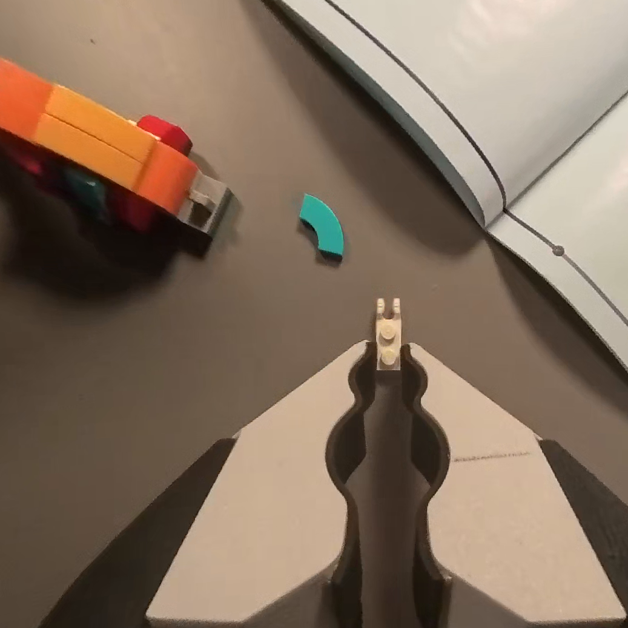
- the point at [337, 412] compared to the point at [382, 613], nearer: The point at [337, 412].
- range the point at [337, 412] to the point at [561, 371]: 0.087 m.
- deeper object, the point at [215, 22] vs the point at [381, 41]: The point at [215, 22].
